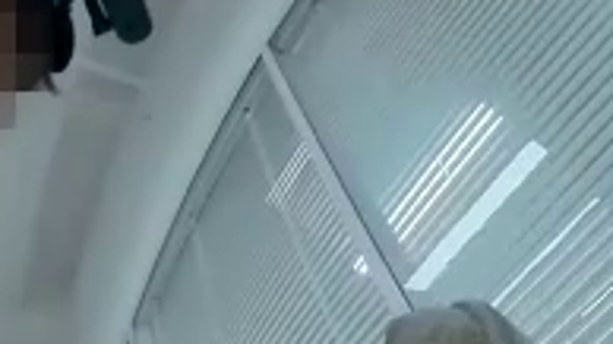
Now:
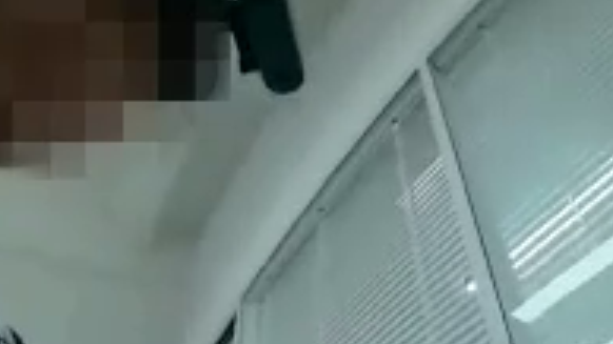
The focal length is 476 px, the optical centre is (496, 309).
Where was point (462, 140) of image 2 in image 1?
[319, 119]
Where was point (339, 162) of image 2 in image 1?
[200, 161]
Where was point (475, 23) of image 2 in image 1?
out of view
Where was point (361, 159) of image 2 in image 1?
[221, 153]
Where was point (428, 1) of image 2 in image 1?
out of view
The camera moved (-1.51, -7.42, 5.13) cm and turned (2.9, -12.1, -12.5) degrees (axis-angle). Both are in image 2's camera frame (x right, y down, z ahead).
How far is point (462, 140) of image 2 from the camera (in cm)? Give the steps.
In image 1: (319, 119)
Lens distortion: too large to triangulate
Depth by eye ≈ 96.8 cm
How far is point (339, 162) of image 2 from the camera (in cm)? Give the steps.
In image 1: (200, 161)
Lens distortion: too large to triangulate
Depth by eye ≈ 131.6 cm
